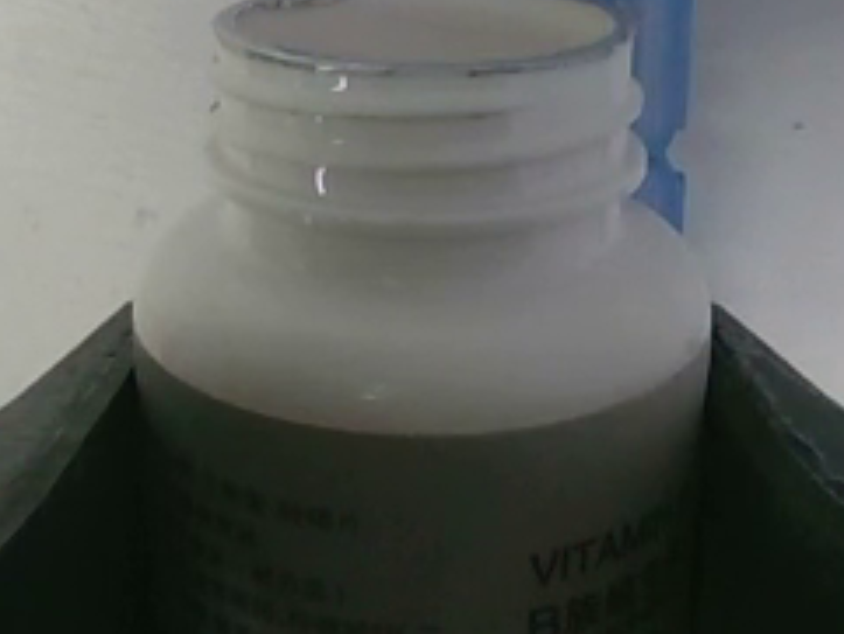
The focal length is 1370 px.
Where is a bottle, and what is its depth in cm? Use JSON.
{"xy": [425, 338], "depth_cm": 9.8}
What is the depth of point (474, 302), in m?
0.100
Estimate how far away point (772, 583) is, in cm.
10.1
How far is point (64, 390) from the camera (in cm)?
11.4
